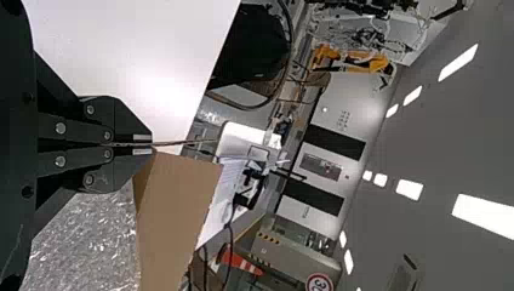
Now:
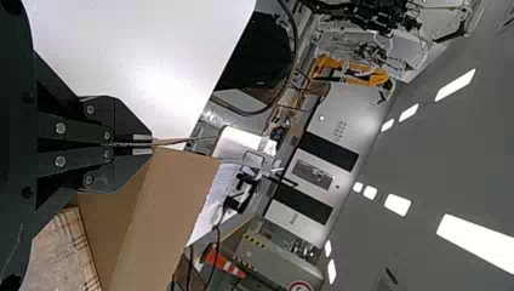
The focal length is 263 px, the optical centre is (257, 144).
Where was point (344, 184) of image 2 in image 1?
[354, 174]
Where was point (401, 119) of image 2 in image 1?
[406, 103]
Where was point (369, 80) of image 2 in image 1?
[369, 67]
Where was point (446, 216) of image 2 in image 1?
[460, 196]
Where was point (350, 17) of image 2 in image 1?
[345, 3]
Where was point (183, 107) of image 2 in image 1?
[179, 100]
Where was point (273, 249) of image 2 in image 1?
[288, 244]
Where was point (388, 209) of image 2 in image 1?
[400, 194]
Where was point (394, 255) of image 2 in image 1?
[410, 240]
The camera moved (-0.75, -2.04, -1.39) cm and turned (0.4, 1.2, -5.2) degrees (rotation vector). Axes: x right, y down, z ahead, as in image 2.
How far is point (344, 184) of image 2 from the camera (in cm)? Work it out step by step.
Same point in image 1: (354, 174)
Lens distortion: small
With the camera's turn undone = (354, 174) rotated by (-0.4, -1.2, 5.2) degrees = (345, 184)
Disparity in x = 345 - 344 = 1 px, too small to triangulate
Depth ≈ 940.8 cm
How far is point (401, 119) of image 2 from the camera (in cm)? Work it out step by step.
Same point in image 1: (406, 103)
Lens distortion: small
With the camera's turn undone = (406, 103) rotated by (-0.4, -1.2, 5.2) degrees = (402, 119)
Disparity in x = 402 - 401 = 1 px, too small to triangulate
Depth ≈ 736.0 cm
